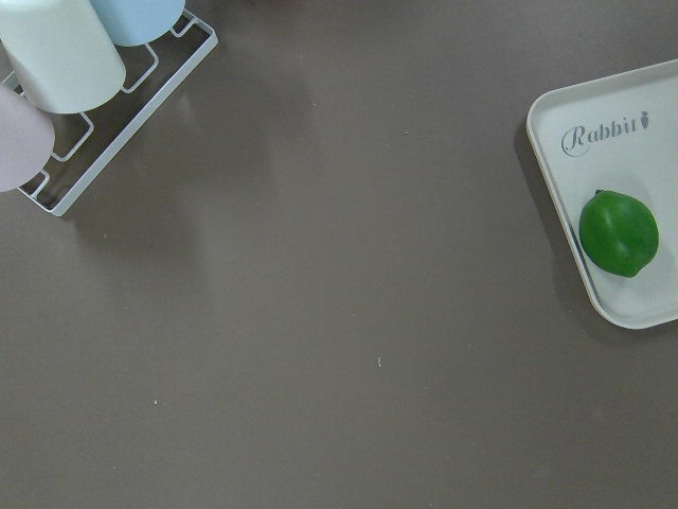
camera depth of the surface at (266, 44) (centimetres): 47.8
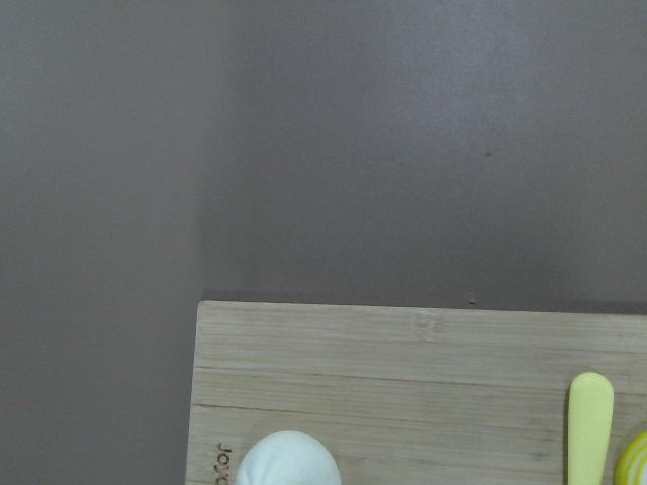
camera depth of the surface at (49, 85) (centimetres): 35.9
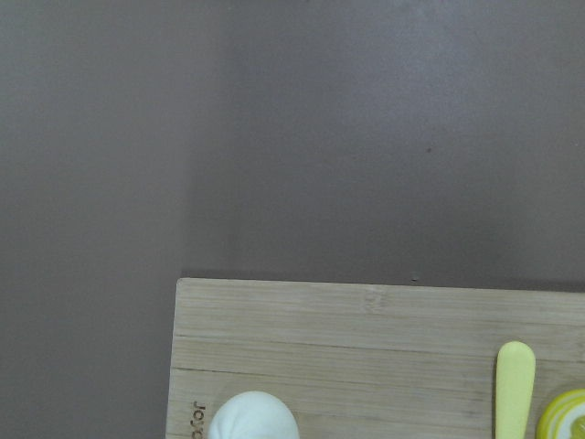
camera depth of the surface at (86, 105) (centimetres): 36.6
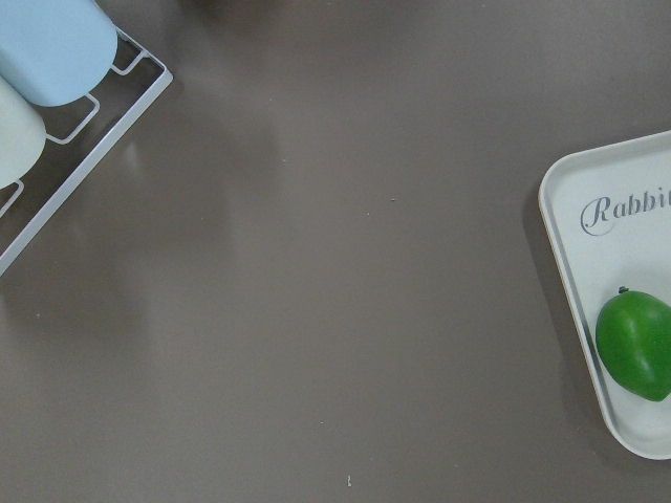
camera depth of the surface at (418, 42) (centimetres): 39.2
